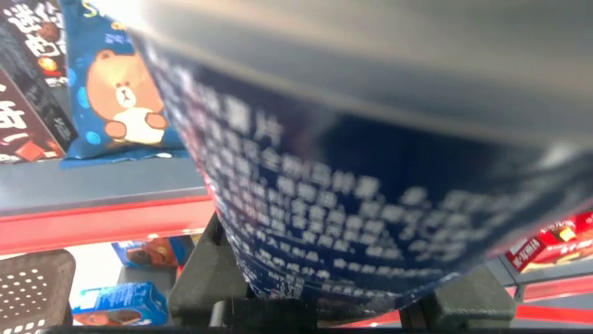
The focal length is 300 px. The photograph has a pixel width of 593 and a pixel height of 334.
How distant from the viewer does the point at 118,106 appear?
288mm

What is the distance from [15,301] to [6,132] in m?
0.171

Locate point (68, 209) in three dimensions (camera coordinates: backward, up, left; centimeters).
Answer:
(-29.6, -3.7, 22.7)

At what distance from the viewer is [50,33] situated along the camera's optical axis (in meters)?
0.396

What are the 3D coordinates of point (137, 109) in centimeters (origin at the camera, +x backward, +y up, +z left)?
(-29.0, 6.0, 15.5)

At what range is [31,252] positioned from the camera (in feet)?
0.974

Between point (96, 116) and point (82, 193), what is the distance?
3.17 inches

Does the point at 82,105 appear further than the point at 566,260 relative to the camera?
No

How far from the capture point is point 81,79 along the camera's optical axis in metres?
0.289

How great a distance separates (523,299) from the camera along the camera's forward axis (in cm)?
64.8

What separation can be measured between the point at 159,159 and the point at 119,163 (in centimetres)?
4.5

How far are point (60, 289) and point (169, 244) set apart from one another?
33.1 cm

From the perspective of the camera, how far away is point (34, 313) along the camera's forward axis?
1.029 feet

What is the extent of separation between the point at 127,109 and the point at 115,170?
0.080 meters

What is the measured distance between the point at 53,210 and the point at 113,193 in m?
0.056

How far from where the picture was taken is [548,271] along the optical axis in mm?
658

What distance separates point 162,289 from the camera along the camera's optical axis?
63.4 centimetres

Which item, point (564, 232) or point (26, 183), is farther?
point (564, 232)

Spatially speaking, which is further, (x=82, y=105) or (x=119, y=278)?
(x=119, y=278)

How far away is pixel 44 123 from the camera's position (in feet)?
1.037

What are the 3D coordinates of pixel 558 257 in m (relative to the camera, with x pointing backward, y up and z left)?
(-0.635, -0.181, -0.546)
